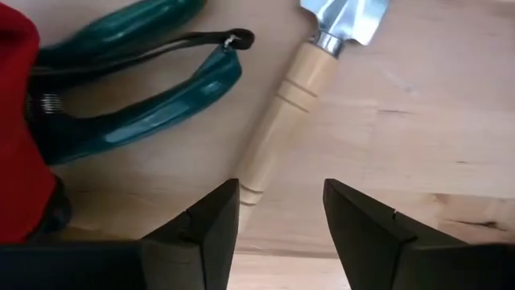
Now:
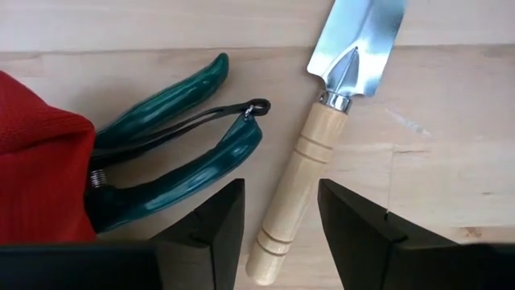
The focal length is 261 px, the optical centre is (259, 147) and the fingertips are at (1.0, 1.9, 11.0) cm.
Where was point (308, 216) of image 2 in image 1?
[283, 166]
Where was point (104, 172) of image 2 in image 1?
[58, 98]
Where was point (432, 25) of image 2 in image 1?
out of view
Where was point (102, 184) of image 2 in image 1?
[56, 110]
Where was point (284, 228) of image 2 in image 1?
[257, 177]
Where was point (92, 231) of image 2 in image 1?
[42, 163]
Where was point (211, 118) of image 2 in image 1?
[184, 46]
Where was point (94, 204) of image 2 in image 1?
[45, 131]
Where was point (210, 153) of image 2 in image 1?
[180, 86]
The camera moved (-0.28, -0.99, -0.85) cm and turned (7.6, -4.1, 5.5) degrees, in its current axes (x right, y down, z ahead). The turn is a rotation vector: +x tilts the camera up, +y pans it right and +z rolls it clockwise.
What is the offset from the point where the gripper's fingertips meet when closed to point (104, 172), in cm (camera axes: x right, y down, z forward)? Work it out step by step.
In image 1: (58, 98)
Lens distortion: small
Corrected for the turn = (58, 98) rotated by (-7.6, 4.1, -5.5) degrees = (86, 152)
Disparity in y = 152 - 172 = -20 px
Pixels from centre = 152 - 147 = 5 px
Depth = (focal length * move down - pixels from centre * move ahead) / disparity = (261 * (-0.99) - 5 * (-0.85)) / (-20) = (-258.39 - (-4.25)) / (-20) = -254.14 / (-20) = 12.7 cm
Right of the camera = (x - centre x) * depth / focal length = (104 - 259) * 12.7 / 261 = -7.5 cm
Down from the camera = (y - centre y) * depth / focal length = (172 - 147) * 12.7 / 261 = 1.2 cm
Offset = (right, down, depth) - fingertips = (-7.5, 1.2, 12.7) - (1.0, 1.9, 11.0) = (-8.5, -0.7, 1.7) cm
Between the fingers? no
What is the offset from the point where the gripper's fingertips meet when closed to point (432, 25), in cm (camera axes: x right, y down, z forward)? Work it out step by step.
In image 1: out of view, so can't triangulate
Depth: about 12.0 cm
Right of the camera: about 8.1 cm
Down from the camera: about -5.7 cm
Offset = (right, down, depth) - fingertips = (8.1, -5.7, 12.0) - (1.0, 1.9, 11.0) = (7.1, -7.6, 1.0) cm
Between the fingers? no
